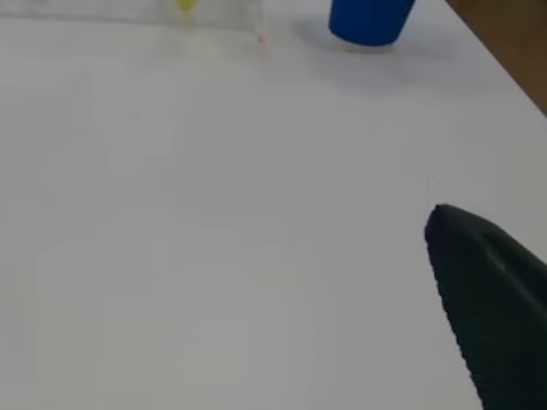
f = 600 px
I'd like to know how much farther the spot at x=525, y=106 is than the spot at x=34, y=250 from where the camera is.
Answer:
The spot at x=525, y=106 is farther by 0.204 meters.
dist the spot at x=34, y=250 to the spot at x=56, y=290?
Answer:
roughly 0.031 meters
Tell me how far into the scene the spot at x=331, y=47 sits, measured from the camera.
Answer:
About 0.531 meters.
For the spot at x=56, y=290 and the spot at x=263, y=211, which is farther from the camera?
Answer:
The spot at x=263, y=211 is further away.
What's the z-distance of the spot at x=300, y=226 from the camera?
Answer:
Close to 0.345 meters.
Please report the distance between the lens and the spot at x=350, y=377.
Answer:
Depth: 0.270 meters.
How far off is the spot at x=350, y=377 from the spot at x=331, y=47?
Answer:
That's roughly 0.334 meters.
